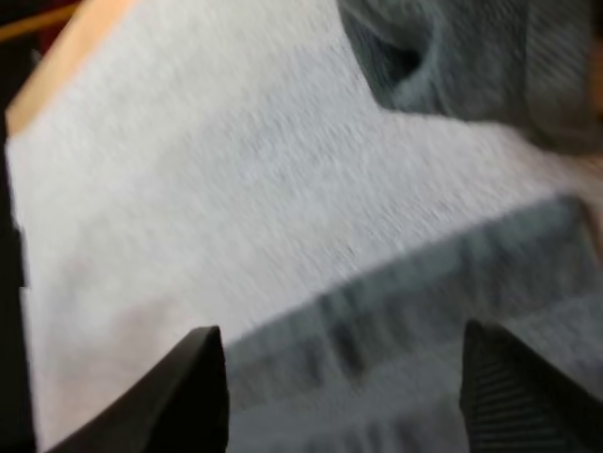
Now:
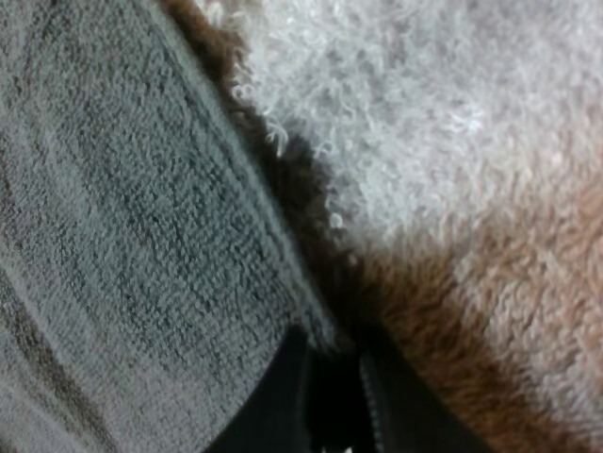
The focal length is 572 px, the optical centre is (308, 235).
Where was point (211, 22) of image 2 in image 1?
out of view
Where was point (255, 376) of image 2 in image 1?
out of view
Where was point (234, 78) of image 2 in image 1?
out of view
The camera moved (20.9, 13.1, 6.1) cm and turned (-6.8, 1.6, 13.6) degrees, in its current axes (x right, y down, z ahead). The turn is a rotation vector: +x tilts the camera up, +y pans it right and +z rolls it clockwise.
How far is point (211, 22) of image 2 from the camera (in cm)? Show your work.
In image 1: out of view, so can't triangulate
Estimated depth ~ 11.2 cm
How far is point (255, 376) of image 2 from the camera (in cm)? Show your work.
In image 1: out of view, so can't triangulate
Estimated depth ~ 13.6 cm
